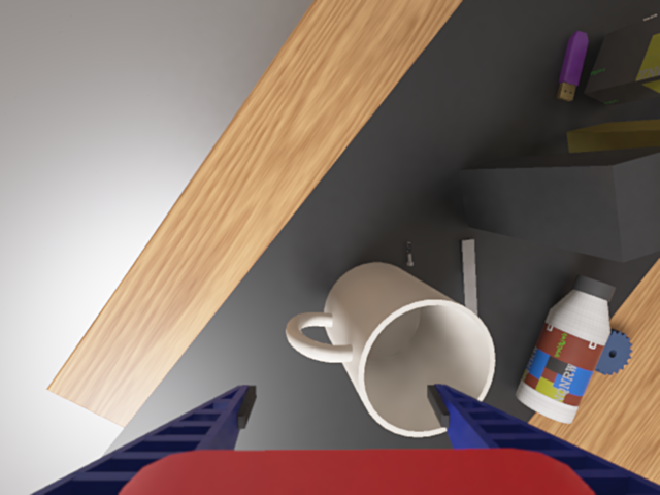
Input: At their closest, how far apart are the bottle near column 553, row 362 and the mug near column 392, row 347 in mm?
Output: 103
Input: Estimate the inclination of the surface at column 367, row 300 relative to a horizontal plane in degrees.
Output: 90
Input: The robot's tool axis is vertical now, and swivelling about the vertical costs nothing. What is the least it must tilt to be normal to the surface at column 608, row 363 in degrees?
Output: 1
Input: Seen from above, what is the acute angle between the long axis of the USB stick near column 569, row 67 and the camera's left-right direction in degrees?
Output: 80
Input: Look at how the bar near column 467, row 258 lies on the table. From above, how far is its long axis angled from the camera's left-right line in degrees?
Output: 84
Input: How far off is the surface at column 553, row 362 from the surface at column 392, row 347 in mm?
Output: 133
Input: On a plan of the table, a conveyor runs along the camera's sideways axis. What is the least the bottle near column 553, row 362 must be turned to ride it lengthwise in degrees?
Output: 70
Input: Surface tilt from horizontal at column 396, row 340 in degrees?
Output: 0
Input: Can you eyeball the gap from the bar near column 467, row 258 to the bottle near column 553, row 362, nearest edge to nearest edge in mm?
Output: 51
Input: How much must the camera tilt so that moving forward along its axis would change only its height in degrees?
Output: 14
